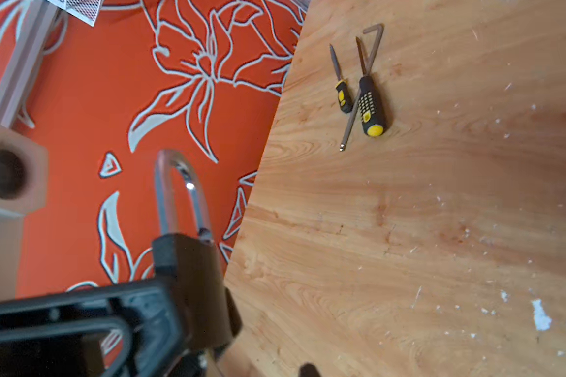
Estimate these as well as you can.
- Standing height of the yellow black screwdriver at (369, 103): 0.027 m
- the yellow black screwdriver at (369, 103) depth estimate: 0.418 m
